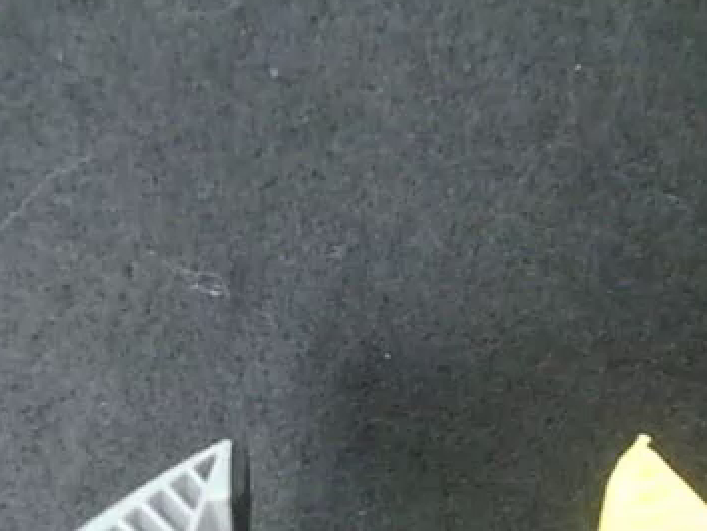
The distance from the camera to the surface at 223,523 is 4.3 inches.
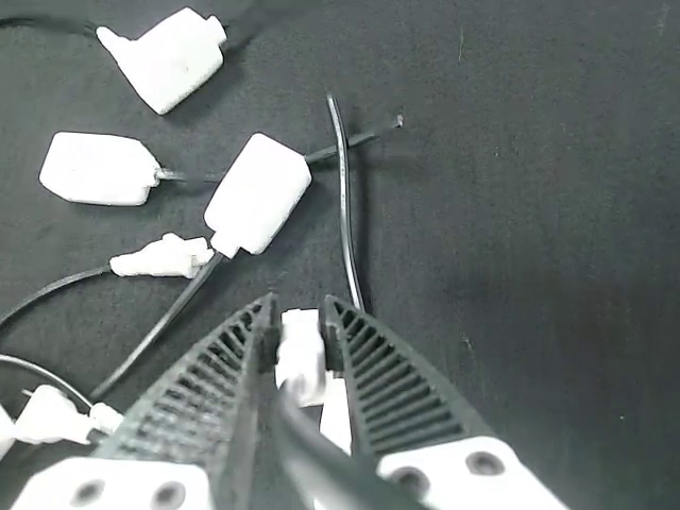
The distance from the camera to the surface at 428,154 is 9.2 inches.
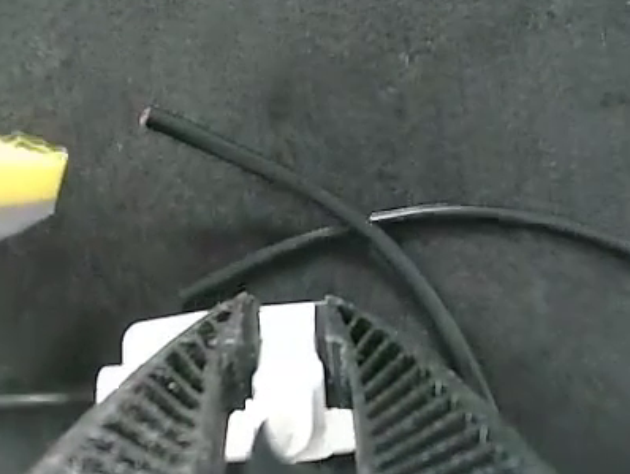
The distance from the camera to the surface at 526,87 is 6.9 inches.
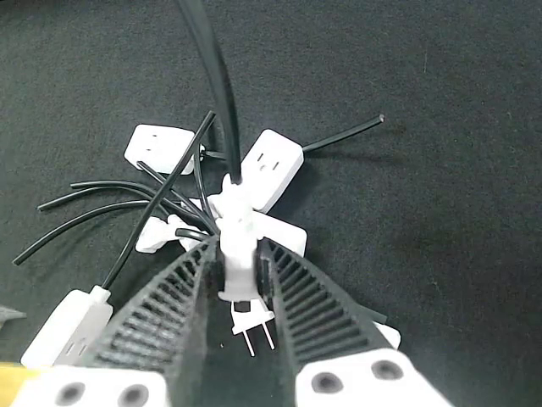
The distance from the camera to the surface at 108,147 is 12.1 inches.
